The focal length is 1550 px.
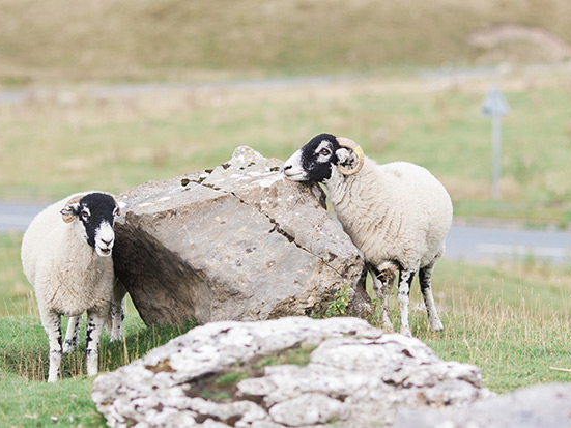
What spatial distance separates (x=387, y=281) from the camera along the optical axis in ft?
62.5

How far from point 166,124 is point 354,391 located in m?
57.2

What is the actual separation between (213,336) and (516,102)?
5440 centimetres

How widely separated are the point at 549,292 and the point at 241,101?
159 feet

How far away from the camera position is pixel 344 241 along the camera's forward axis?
18.2 m

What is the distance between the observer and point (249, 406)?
40.5 ft

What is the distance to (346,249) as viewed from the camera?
1801 cm

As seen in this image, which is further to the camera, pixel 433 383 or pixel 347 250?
pixel 347 250

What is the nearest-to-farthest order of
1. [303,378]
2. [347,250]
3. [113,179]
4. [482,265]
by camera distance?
[303,378], [347,250], [482,265], [113,179]

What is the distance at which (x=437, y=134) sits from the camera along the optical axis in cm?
5951

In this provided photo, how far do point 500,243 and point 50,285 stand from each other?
919 inches

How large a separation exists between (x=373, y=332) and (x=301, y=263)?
410 centimetres

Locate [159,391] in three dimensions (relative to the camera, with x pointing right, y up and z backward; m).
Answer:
(-1.05, -1.47, -12.80)

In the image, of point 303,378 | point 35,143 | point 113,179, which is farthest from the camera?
point 35,143

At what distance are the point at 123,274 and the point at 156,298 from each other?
708 millimetres

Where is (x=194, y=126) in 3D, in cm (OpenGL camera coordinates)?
(-395, 377, -6698)

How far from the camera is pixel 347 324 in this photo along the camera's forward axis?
13933mm

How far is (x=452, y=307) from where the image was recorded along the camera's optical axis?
2423 cm

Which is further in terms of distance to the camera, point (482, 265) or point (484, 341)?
point (482, 265)

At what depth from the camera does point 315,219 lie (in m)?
18.7

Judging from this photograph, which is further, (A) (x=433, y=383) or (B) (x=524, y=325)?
(B) (x=524, y=325)

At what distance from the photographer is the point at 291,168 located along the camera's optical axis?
1908cm

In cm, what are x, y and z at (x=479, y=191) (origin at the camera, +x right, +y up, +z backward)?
(617, 73, -4920)
